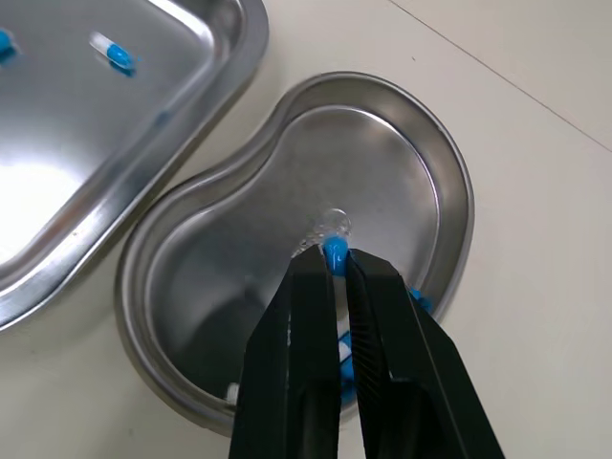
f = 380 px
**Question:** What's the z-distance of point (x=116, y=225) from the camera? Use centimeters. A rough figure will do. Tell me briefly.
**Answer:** The z-distance from the camera to point (x=116, y=225) is 13 cm.

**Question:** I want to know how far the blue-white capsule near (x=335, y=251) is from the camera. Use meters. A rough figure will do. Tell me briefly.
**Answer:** The blue-white capsule near (x=335, y=251) appears at a camera distance of 0.10 m.

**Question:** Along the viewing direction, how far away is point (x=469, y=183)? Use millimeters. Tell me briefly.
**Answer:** Point (x=469, y=183) appears at a camera distance of 182 mm.

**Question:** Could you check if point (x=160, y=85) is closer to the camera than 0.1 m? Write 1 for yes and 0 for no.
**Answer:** 0

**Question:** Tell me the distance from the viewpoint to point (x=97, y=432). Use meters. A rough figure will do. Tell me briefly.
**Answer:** In camera coordinates, point (x=97, y=432) has a depth of 0.12 m.

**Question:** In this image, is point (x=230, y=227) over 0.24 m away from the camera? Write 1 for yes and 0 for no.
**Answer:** 0

